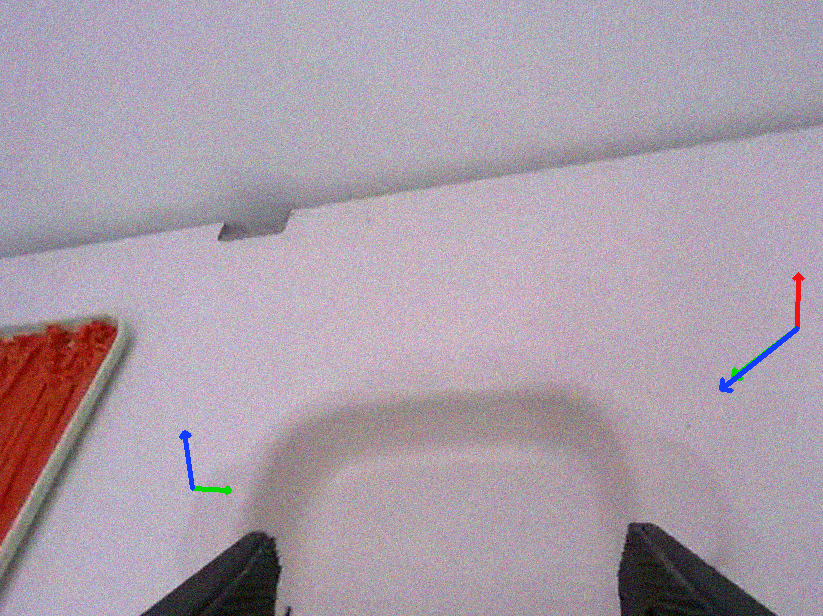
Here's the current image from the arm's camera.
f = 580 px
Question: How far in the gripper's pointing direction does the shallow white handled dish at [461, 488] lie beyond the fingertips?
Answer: It's 17.1 cm.

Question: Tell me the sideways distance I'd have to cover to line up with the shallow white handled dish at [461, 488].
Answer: For the shallow white handled dish at [461, 488]: 0.6 cm to the right.

